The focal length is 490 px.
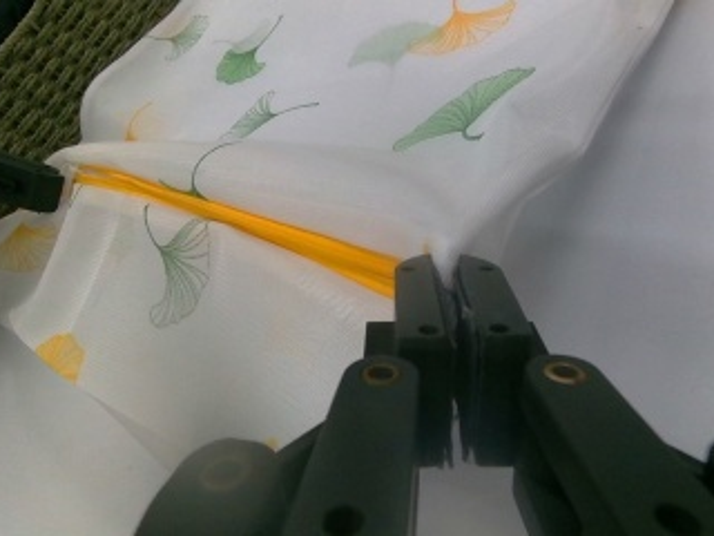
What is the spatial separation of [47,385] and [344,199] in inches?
8.26

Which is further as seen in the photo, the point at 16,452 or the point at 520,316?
the point at 16,452

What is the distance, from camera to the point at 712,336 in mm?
122

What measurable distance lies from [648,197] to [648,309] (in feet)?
0.125

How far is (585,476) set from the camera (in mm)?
50

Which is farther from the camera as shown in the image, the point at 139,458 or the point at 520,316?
the point at 139,458

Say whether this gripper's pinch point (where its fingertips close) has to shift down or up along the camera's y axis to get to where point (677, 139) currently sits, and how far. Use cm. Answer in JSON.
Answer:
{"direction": "up", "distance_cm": 4.9}

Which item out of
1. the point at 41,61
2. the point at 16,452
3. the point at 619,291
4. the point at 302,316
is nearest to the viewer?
the point at 619,291

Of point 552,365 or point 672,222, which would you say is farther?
point 672,222

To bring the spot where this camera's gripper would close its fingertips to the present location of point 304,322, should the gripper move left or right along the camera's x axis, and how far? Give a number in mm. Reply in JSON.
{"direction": "left", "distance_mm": 36}

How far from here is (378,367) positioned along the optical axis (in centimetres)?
7.3

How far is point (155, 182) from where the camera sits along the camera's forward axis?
0.767 ft

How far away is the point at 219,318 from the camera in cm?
19.0

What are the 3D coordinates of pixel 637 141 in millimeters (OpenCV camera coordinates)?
(96, -43, 157)

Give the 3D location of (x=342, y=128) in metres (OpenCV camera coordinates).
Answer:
(-0.006, -0.066, 0.232)

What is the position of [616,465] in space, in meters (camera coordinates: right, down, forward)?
(0.028, 0.022, 0.050)

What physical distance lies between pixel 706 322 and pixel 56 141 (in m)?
0.446

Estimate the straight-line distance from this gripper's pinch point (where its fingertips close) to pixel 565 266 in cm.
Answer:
6.3

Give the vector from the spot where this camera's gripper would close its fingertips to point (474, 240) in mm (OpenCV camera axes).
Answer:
(13, -14, 18)

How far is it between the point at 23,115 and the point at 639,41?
0.417m

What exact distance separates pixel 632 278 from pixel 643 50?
0.091 m

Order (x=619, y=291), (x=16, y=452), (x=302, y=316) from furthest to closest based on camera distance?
1. (x=16, y=452)
2. (x=302, y=316)
3. (x=619, y=291)

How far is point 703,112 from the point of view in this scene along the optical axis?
149 mm

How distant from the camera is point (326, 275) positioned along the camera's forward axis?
6.61 inches

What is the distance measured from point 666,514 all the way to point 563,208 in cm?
13.1

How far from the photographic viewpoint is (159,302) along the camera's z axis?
0.214 meters

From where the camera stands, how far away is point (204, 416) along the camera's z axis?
0.602 feet
